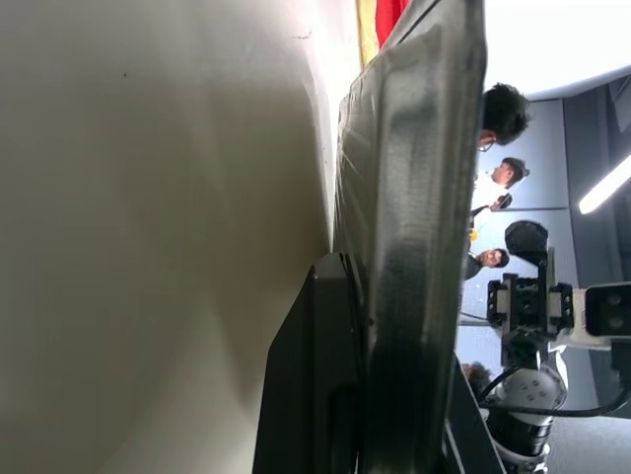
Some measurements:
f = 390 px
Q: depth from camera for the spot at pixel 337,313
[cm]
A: 6.7 cm
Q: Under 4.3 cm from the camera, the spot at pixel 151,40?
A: No
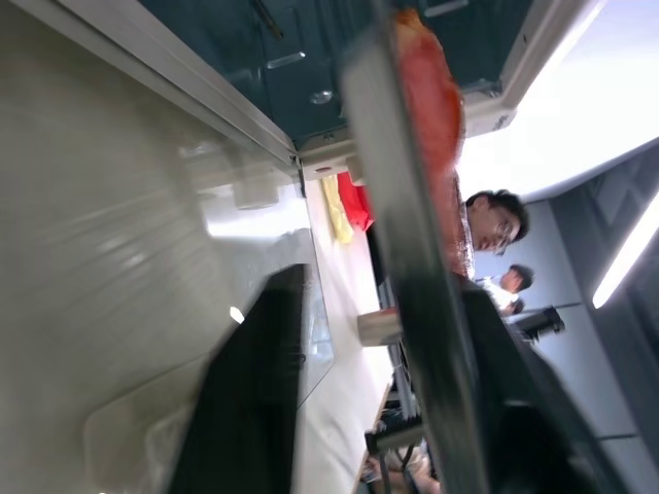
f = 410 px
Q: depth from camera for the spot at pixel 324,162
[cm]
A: 35.0 cm
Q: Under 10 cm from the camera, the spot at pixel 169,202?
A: No
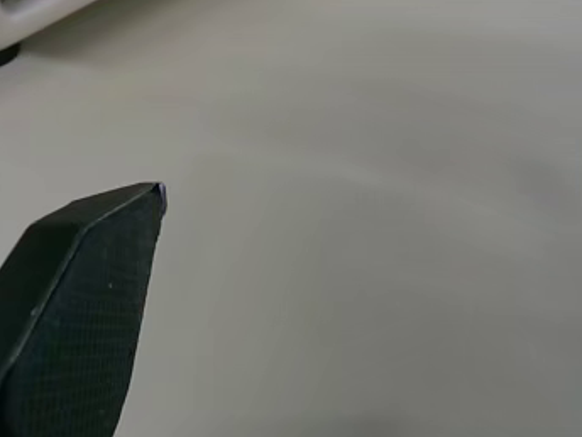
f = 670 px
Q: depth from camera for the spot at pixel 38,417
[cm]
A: 6.6 cm
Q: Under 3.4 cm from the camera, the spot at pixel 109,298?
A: No
